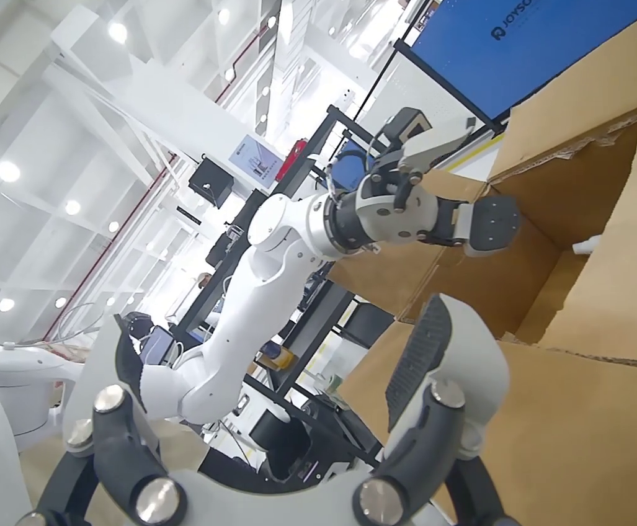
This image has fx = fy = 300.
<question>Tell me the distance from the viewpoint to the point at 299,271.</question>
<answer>roughly 14.8 in</answer>
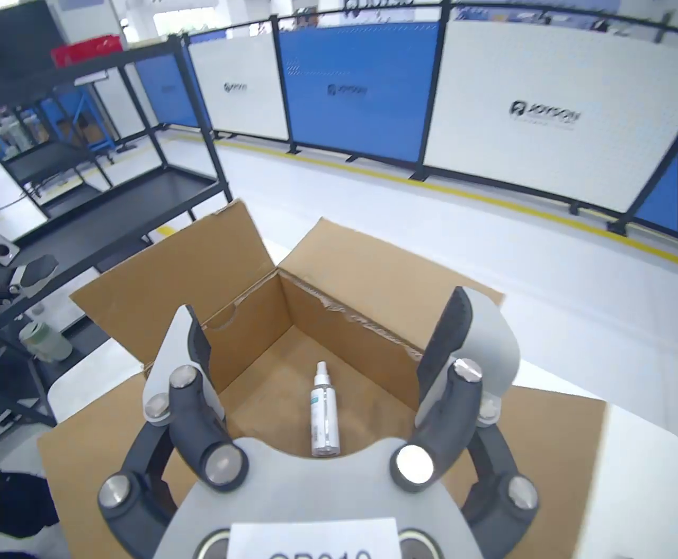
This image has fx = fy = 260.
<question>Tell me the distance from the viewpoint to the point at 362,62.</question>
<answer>roughly 76.1 in</answer>
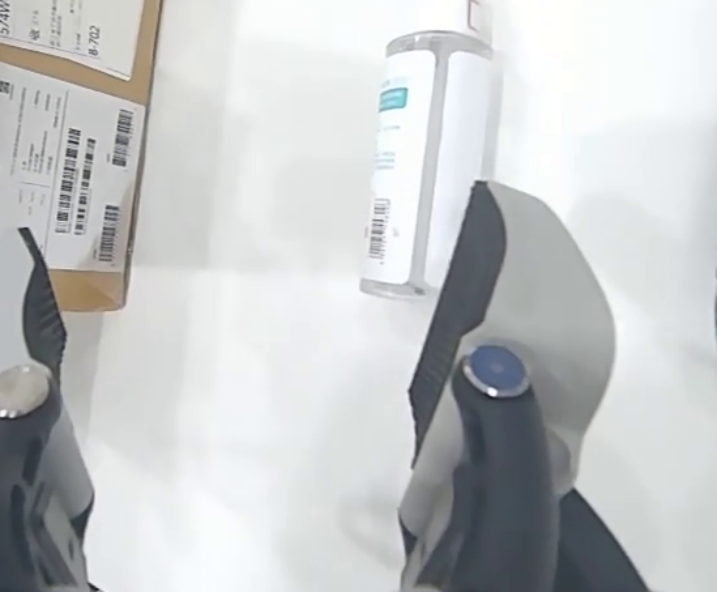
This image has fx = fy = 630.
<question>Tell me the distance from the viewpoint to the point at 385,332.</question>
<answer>roughly 10.9 in</answer>
